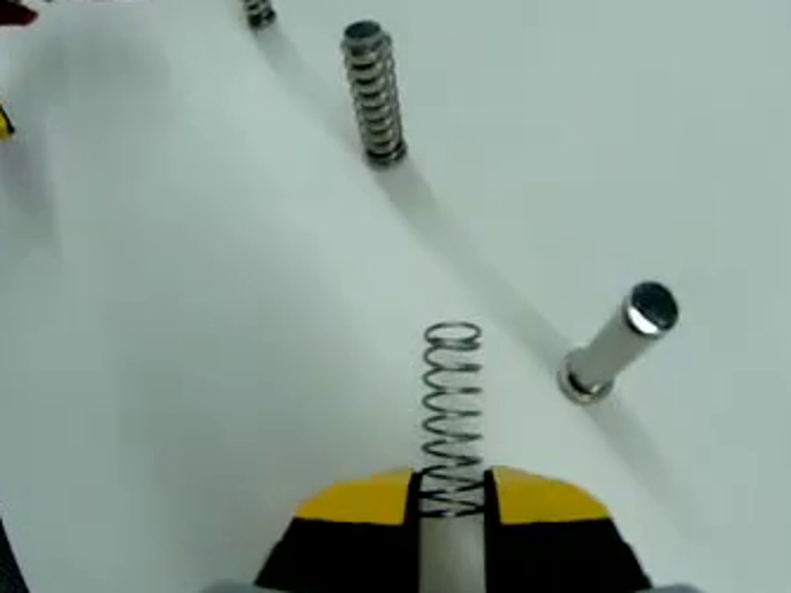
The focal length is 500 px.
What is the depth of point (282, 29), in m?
0.226
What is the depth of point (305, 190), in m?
0.175
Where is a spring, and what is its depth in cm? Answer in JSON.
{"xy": [449, 416], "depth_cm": 13.6}
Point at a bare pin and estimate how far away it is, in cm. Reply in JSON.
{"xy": [617, 339], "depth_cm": 9.9}
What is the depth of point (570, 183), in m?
0.176
